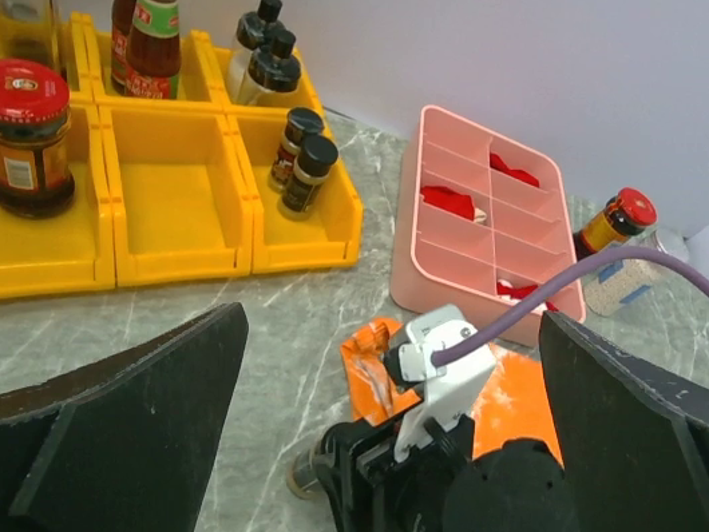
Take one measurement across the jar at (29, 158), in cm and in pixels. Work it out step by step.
Actual size: about 13.9 cm
Endpoints: (25, 61), (33, 217)
Size in pixels = sqrt((33 - 25)^2 + (217 - 61)^2) = 156 px
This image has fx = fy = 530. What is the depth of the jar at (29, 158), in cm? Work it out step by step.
Depth = focal length * actual size / size in pixels = 530 * 13.9 / 156 = 47.2 cm
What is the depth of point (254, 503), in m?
0.439
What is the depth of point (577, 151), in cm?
86.4
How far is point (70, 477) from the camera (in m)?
0.074
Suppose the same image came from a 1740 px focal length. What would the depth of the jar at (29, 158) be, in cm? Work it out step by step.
Depth = focal length * actual size / size in pixels = 1740 * 13.9 / 156 = 155.0 cm
